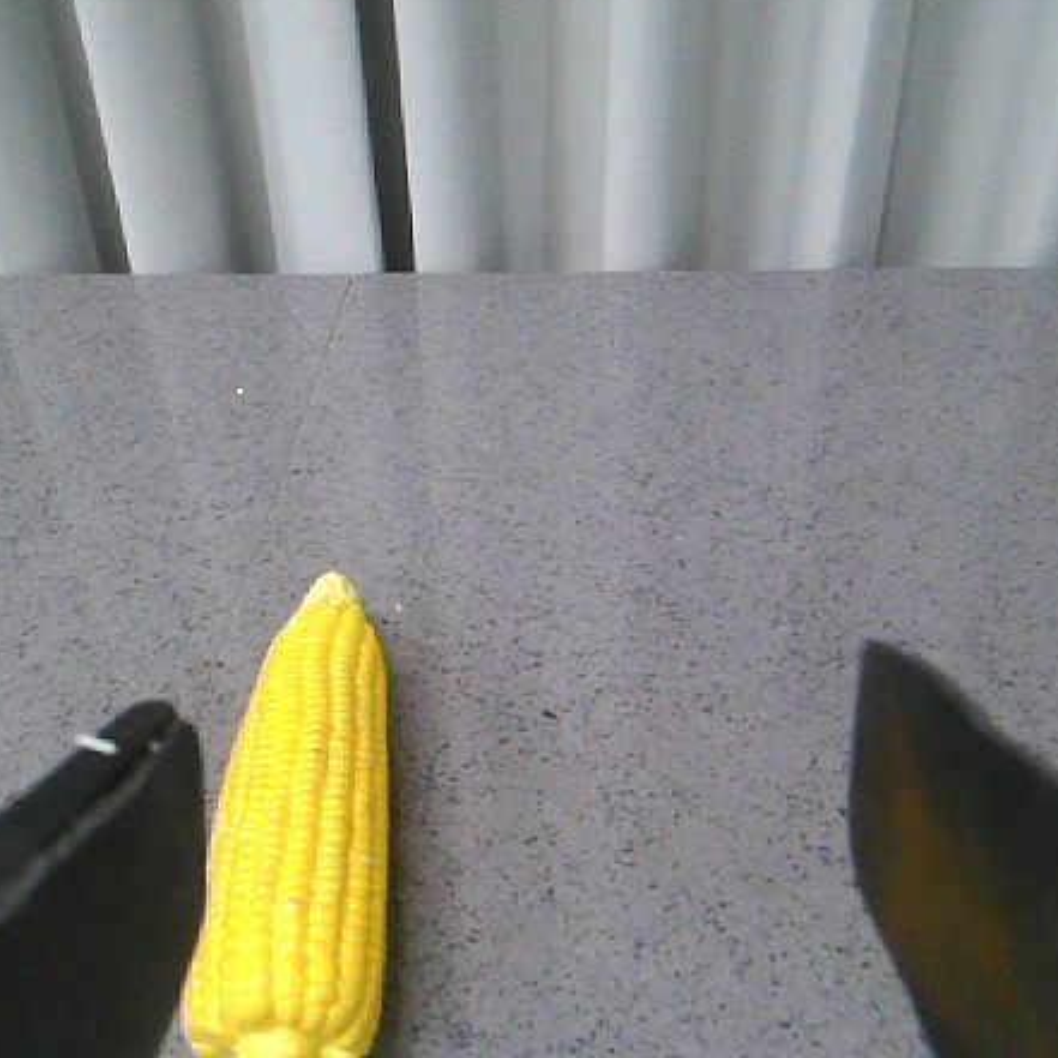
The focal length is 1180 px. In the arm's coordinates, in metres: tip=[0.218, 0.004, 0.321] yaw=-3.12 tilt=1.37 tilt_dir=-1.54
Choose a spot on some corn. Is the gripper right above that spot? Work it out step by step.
Corn: at (286, 972)
Where the gripper would land: below the image
Offset right in the image ~ -0.069 m
Offset up in the image ~ 0.093 m
Image right, in the arm's axes = (cos(yaw), sin(yaw)) = (cos(-3.12), sin(-3.12)) = (-1.000, -0.022)
Image up, in the arm's axes = (-sin(yaw), cos(yaw)) = (0.022, -1.000)
Move = offset right * image right + offset up * image up = -0.069 * (-1.000, -0.022) + 0.093 * (0.022, -1.000) = (0.071, -0.091) m
Target = tip + move = (0.218, 0.004) + (0.071, -0.091) = (0.289, -0.087) m
Distance to move = sqrt(0.071**2 + (-0.091)**2) = 0.115 m
Lined up (within 0.02 m)? 0.115 >= 0.02, so no
